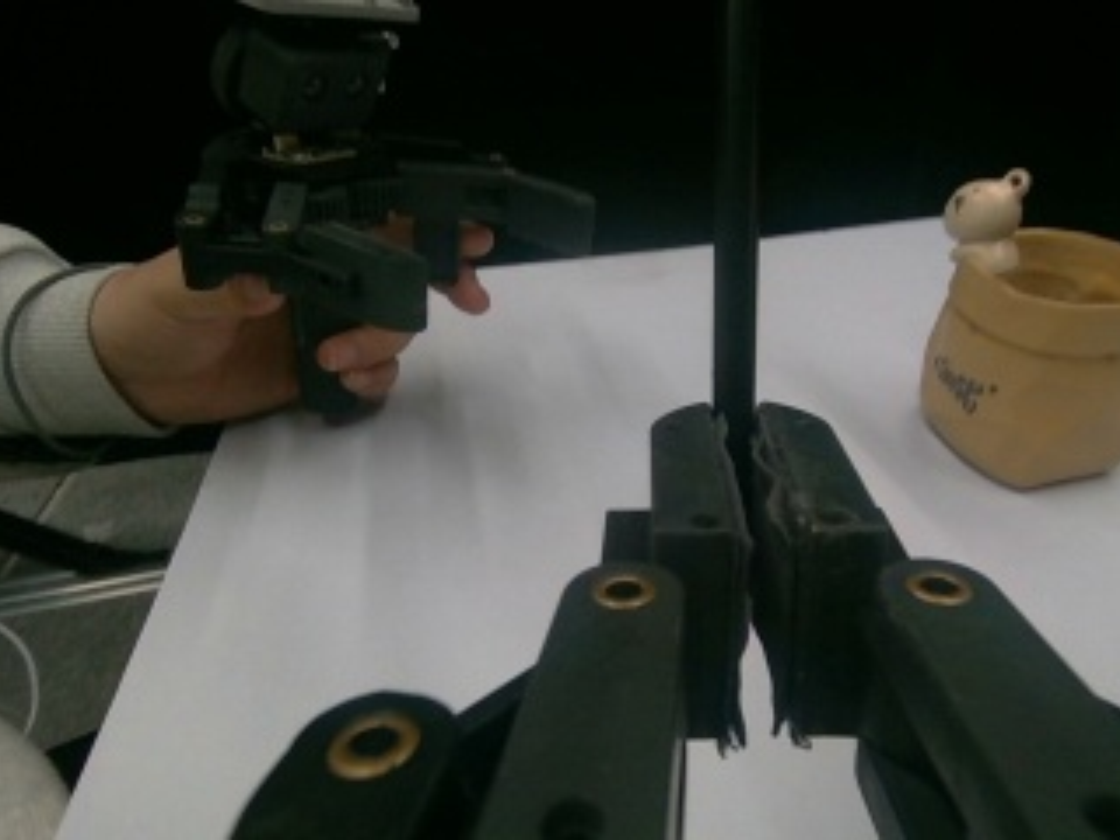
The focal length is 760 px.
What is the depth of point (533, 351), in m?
0.39
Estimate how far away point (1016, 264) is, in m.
0.28
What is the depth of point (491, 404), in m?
0.35
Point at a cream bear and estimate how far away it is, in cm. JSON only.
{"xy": [985, 204], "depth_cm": 27.4}
